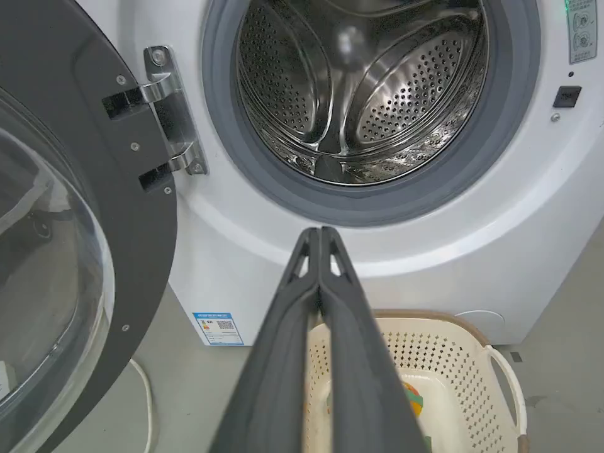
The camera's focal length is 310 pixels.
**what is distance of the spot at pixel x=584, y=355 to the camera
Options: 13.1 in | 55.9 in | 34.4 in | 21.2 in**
21.2 in

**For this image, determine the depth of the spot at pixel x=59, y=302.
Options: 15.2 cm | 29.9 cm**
29.9 cm

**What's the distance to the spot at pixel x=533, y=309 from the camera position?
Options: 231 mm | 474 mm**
474 mm

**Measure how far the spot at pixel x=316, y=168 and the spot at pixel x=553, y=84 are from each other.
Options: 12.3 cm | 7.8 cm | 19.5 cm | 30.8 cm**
30.8 cm

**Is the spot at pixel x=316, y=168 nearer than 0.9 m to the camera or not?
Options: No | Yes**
Yes

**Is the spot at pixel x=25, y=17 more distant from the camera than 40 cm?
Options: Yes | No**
No

